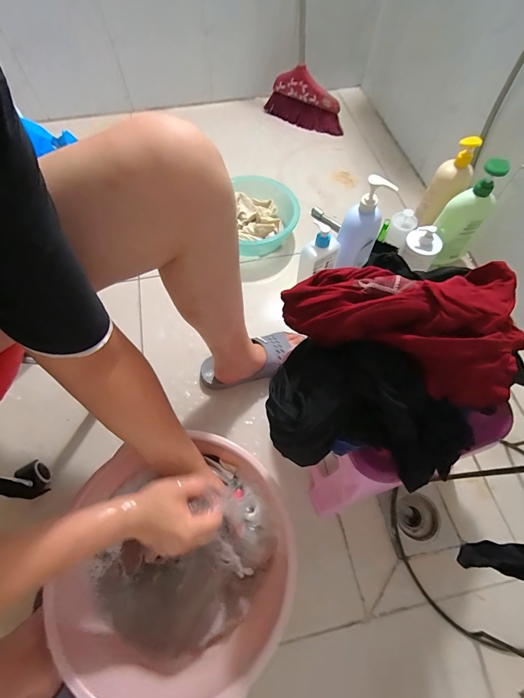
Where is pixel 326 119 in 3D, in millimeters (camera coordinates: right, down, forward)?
(229, -818, 1145)

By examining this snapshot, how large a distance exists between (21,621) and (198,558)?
25.3cm

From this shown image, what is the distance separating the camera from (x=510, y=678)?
0.516 meters

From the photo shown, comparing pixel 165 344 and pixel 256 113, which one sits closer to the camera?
pixel 165 344

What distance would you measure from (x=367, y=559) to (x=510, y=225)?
2.544 ft

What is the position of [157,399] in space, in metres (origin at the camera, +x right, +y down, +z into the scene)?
(-0.134, 0.064, 0.412)

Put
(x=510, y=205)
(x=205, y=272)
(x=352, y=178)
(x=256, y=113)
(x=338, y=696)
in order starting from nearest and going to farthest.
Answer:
(x=205, y=272) < (x=338, y=696) < (x=510, y=205) < (x=352, y=178) < (x=256, y=113)

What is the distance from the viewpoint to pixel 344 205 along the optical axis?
0.993 m

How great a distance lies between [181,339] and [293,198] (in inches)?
19.40

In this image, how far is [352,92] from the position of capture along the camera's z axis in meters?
1.257

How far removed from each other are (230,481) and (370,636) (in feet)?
1.236

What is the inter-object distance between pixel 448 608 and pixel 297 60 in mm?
1515

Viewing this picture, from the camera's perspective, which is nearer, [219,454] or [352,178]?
[219,454]

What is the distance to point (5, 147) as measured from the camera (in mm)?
196

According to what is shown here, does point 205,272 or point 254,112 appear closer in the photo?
point 205,272

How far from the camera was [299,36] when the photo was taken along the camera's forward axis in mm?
1040

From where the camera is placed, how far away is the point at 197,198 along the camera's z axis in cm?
33.2

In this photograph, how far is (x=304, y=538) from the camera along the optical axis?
0.592 metres

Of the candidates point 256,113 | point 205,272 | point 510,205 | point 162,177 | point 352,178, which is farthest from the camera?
point 256,113

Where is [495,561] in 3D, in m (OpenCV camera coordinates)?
(0.220, 0.200, 0.302)

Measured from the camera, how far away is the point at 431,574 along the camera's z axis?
1.894ft

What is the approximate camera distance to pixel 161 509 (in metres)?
0.390

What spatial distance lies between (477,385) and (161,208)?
35.2cm
